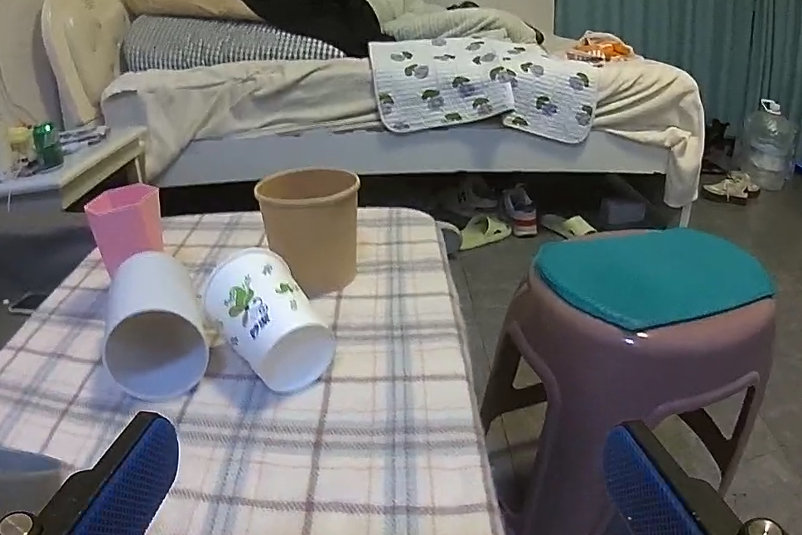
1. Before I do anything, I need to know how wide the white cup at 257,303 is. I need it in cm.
Just about 5.7 cm.
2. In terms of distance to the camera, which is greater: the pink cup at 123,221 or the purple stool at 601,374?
It would be the purple stool.
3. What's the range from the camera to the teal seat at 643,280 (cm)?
51.1 cm.
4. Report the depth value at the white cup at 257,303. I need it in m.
It's about 0.307 m away.
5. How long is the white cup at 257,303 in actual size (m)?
Approximately 0.098 m.
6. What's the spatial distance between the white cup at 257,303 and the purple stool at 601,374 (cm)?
About 32.7 cm, straight-line.
